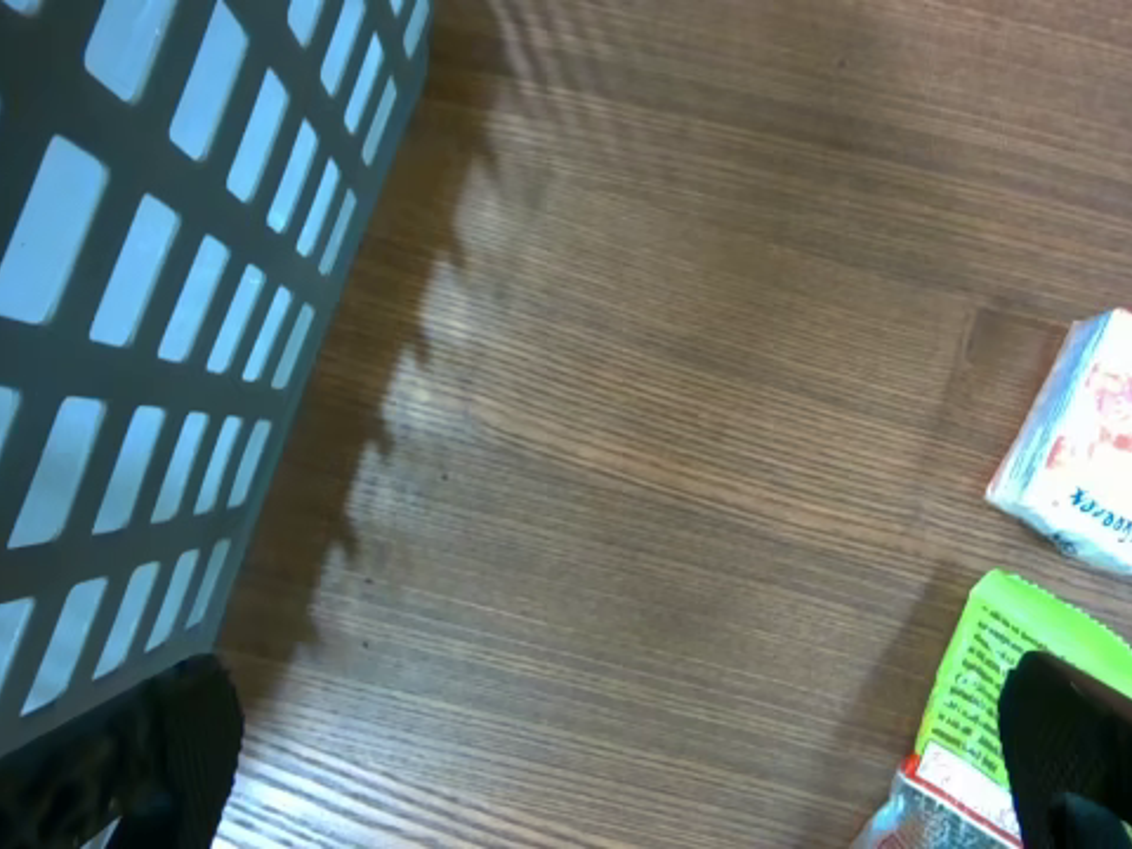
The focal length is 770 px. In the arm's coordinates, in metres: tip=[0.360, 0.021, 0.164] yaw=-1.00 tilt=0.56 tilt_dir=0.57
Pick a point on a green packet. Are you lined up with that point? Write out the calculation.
Green packet: pixel (1017, 621)
Where the gripper would land: (619, 572)
Error right in the picture ≈ 0.131 m
Error up in the picture ≈ -0.013 m
Picture right, in the arm's axes = (cos(yaw), sin(yaw)) = (cos(-1.00), sin(-1.00)) = (0.540, -0.841)
Picture up, in the arm's axes = (-sin(yaw), cos(yaw)) = (0.841, 0.540)
Move = error right * picture right + error up * picture up = 0.131 * (0.540, -0.841) + (-0.013) * (0.841, 0.540) = (0.060, -0.117) m
Goal = tip + move = (0.360, 0.021) + (0.060, -0.117) = (0.420, -0.096) m
Distance to move = sqrt(0.060^2 + (-0.117)^2) = 0.131 m
Lined up (within 0.02 m)? 0.131 >= 0.02, so no
